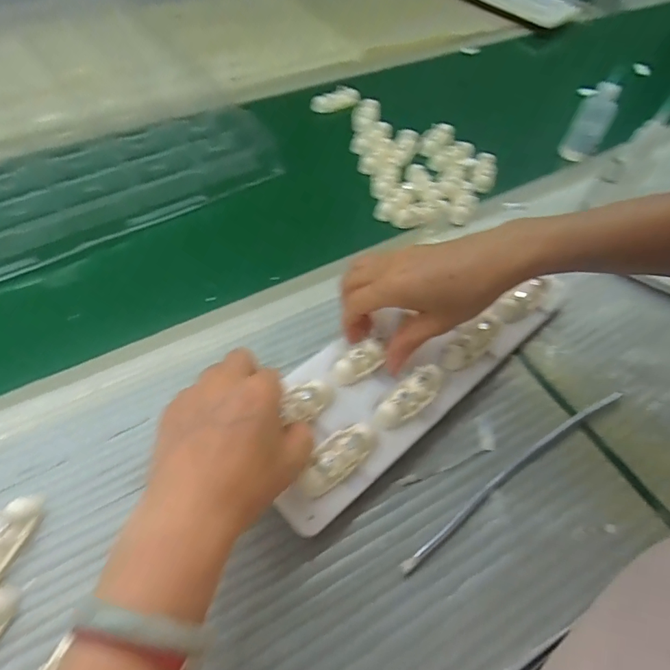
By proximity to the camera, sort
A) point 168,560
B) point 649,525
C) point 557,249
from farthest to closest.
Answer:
point 649,525, point 557,249, point 168,560

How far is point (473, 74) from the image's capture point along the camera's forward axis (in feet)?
2.726

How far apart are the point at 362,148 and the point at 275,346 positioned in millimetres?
304

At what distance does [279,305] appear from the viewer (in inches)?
16.55

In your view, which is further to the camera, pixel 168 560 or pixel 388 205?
pixel 388 205

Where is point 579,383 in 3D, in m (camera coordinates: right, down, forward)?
(0.205, 0.041, 0.391)

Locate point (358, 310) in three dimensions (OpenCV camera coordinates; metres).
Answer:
(0.017, -0.018, 0.340)

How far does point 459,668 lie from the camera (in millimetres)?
270

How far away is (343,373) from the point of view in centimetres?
35.0

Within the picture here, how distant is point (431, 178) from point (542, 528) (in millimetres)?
388

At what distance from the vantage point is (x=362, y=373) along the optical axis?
35.0 cm

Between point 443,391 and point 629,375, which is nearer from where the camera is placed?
point 443,391

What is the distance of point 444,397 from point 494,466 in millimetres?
61

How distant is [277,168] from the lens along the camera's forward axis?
0.539 meters

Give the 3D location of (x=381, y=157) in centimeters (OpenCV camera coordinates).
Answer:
(5.6, -21.1, 55.2)

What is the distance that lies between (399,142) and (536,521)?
1.482 ft

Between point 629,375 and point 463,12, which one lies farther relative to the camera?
point 463,12

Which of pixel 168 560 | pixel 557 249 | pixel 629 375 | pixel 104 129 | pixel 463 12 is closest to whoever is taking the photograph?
pixel 168 560

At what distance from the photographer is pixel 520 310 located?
15.62 inches

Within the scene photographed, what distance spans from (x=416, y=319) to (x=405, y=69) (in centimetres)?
58.6

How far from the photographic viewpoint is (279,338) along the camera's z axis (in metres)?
0.402

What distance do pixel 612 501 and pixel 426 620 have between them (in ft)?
0.536

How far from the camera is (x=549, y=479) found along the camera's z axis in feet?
1.119
